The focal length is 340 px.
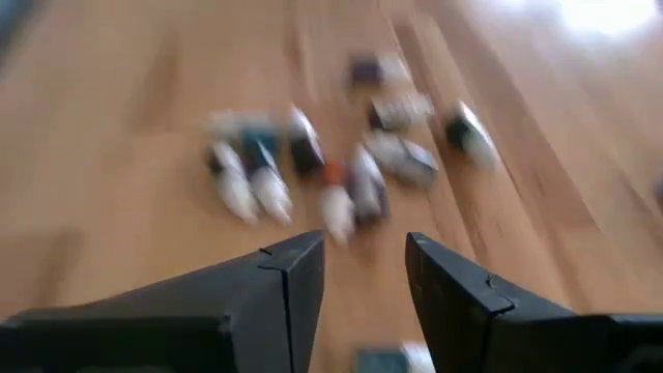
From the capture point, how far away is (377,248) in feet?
0.649

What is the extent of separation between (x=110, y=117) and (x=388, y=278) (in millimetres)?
223

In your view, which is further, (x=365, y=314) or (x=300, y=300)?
(x=365, y=314)

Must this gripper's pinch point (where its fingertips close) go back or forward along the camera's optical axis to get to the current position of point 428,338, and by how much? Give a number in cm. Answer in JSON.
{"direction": "back", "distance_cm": 2.2}

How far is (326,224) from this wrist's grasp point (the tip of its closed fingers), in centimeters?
8.7

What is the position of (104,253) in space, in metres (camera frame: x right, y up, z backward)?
(-0.131, -0.036, -0.186)

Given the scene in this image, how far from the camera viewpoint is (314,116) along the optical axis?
25.1cm

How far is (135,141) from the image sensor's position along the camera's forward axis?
0.750 feet

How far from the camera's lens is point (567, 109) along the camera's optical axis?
0.894 feet

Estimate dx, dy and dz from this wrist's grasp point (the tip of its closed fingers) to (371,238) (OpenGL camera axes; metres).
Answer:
(0.010, -0.012, -0.091)

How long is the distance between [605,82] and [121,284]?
0.399 m

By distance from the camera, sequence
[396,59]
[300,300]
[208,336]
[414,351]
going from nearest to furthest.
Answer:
[208,336] < [300,300] < [414,351] < [396,59]

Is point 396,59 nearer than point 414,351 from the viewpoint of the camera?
No

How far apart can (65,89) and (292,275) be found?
0.284 m

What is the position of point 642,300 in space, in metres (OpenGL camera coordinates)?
(0.174, -0.064, -0.190)

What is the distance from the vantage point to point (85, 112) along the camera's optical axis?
0.788ft

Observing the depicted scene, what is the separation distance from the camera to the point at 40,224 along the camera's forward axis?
0.632ft

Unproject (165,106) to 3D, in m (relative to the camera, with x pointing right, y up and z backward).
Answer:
(-0.128, 0.061, -0.248)

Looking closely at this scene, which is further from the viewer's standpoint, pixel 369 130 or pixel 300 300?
pixel 369 130

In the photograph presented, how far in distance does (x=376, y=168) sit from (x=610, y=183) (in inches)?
6.70

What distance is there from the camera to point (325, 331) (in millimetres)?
172

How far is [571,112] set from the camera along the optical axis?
0.271m

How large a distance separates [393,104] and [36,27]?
315mm

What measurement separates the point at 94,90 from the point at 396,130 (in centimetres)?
23.0

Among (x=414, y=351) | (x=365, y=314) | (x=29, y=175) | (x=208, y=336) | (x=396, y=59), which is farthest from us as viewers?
(x=396, y=59)

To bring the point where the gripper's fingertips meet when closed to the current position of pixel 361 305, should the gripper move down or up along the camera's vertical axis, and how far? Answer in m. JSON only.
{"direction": "down", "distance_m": 0.044}

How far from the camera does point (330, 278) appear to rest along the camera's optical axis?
186 millimetres
